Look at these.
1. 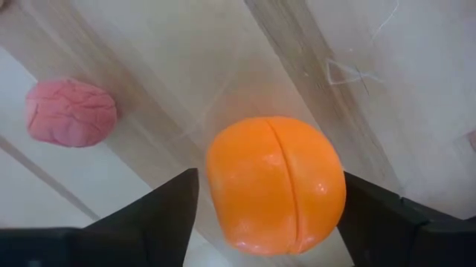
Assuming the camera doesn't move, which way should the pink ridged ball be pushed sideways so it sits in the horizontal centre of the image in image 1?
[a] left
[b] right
[b] right
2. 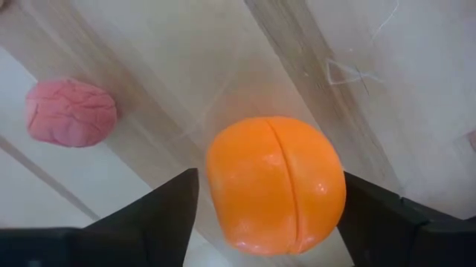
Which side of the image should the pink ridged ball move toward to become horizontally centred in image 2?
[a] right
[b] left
[a] right
